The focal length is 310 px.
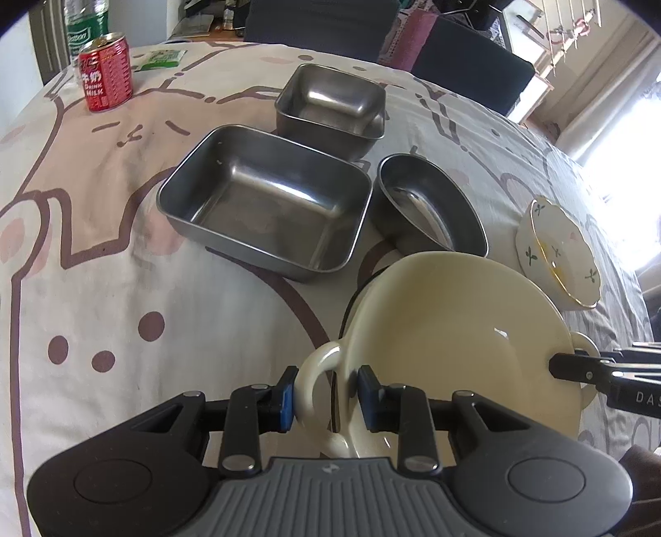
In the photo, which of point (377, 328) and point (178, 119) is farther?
point (178, 119)

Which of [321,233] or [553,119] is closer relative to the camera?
[321,233]

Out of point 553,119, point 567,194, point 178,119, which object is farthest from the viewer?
point 553,119

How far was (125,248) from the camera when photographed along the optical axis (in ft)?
0.652

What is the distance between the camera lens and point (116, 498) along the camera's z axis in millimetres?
40

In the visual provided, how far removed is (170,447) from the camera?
0.060 meters

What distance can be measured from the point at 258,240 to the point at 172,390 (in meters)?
0.127

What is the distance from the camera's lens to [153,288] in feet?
0.640

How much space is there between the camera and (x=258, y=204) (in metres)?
0.244

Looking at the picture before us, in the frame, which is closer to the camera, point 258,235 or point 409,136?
point 258,235

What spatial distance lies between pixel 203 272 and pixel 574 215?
0.591 m

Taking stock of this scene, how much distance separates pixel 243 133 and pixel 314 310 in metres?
0.155

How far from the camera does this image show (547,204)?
1.033 feet

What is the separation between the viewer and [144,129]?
24.6cm

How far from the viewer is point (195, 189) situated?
0.214 meters

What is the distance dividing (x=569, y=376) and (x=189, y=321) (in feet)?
0.884

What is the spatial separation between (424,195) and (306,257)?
5.35 inches

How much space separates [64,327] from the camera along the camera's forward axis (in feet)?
0.539

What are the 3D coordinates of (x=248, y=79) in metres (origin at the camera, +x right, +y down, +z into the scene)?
(-0.105, -0.292, 0.318)

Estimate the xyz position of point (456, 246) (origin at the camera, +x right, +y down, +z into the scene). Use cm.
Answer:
(11.6, -5.0, 26.2)

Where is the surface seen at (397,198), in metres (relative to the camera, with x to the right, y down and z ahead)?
(0.063, -0.096, 0.271)

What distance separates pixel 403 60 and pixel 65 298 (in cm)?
193.0

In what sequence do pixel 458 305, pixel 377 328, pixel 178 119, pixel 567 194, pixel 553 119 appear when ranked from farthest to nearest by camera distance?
pixel 553 119 > pixel 567 194 > pixel 178 119 > pixel 458 305 > pixel 377 328
